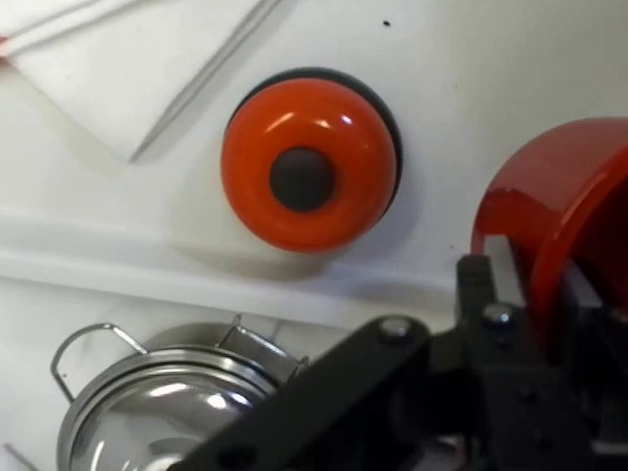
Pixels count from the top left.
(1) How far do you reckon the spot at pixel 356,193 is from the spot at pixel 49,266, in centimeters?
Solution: roughly 12.6 centimetres
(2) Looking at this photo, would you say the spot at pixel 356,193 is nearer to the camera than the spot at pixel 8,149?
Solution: yep
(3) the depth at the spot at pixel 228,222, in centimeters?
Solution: roughly 29.5 centimetres
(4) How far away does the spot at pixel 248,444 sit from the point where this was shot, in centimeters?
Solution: roughly 9.5 centimetres
